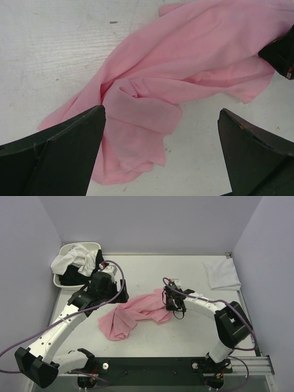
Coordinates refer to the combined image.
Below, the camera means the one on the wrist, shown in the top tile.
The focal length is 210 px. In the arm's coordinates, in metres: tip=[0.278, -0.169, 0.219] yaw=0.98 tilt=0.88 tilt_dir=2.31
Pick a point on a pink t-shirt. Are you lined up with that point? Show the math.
Pink t-shirt: pixel (201, 48)
Where the gripper would land if lowered straight down: (135, 94)
Gap right in the picture ~ 0.104 m
Gap up in the picture ~ 0.072 m
Picture right, in the arm's axes = (cos(yaw), sin(yaw)) = (cos(0.98), sin(0.98)) = (0.557, 0.830)
Picture up, in the arm's axes = (-sin(yaw), cos(yaw)) = (-0.830, 0.557)
Move = gap right * picture right + gap up * picture up = 0.104 * (0.557, 0.830) + 0.072 * (-0.830, 0.557) = (-0.002, 0.126) m
Goal = tip + move = (0.278, -0.169) + (-0.002, 0.126) = (0.276, -0.043) m
Distance to move = sqrt((-0.002)**2 + 0.126**2) = 0.126 m
Lined up (within 0.02 m)? 0.126 >= 0.02, so no
